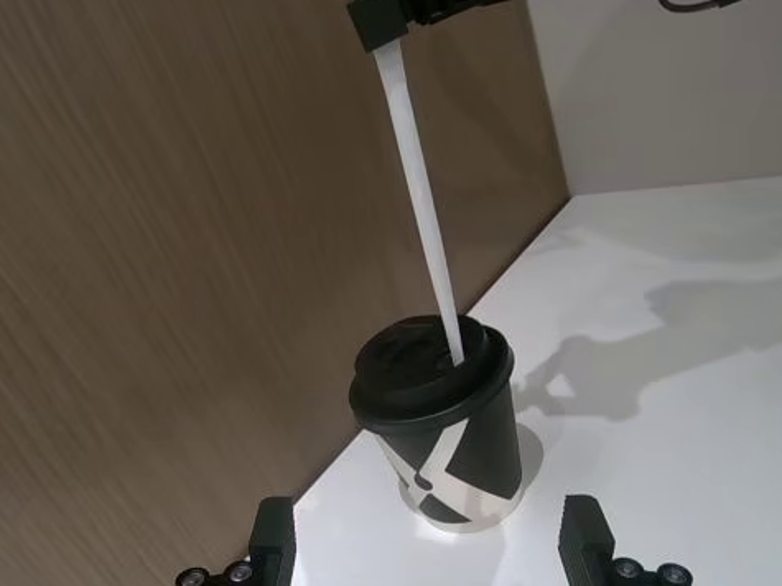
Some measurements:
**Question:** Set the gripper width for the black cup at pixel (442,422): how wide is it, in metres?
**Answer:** About 0.080 m.

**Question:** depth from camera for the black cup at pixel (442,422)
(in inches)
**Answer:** About 12.5 in.

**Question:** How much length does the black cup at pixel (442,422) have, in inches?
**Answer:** About 4.8 in.

